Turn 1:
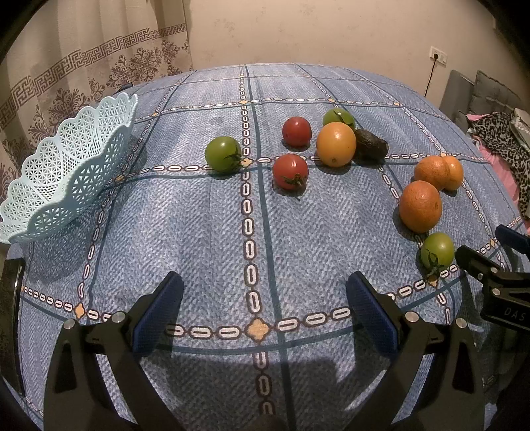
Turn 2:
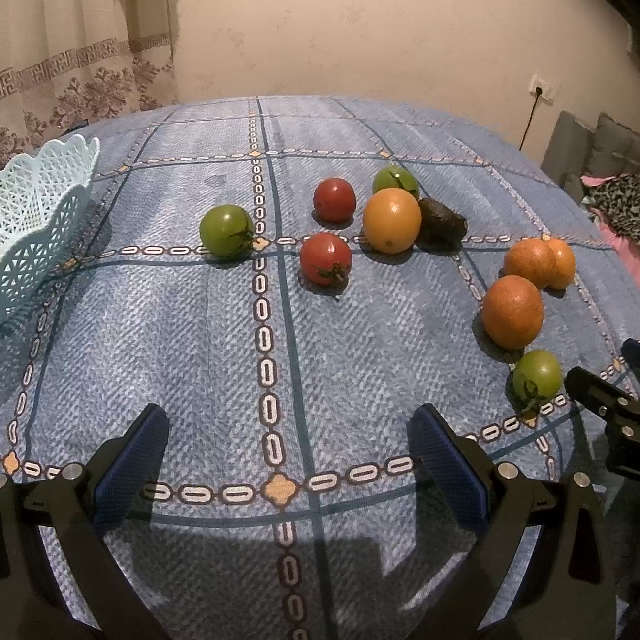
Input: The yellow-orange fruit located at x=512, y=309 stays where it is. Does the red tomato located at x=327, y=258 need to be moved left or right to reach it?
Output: right
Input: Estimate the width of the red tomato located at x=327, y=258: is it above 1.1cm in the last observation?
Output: yes
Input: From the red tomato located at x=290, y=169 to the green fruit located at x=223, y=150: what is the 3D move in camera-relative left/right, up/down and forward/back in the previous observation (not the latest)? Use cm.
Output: 4.9cm to the left, then 1.8cm up, then 1.0cm forward
